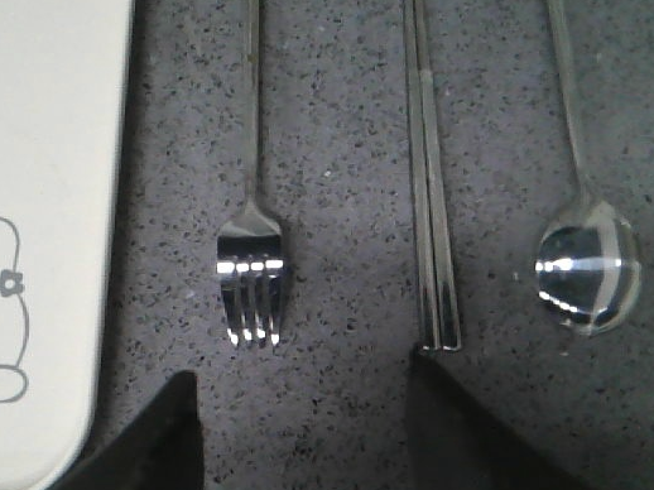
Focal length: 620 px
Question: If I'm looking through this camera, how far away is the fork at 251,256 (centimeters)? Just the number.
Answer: 22.9

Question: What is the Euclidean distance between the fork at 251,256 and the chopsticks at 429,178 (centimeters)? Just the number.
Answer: 7.5

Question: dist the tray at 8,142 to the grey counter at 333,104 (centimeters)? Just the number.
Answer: 13.5

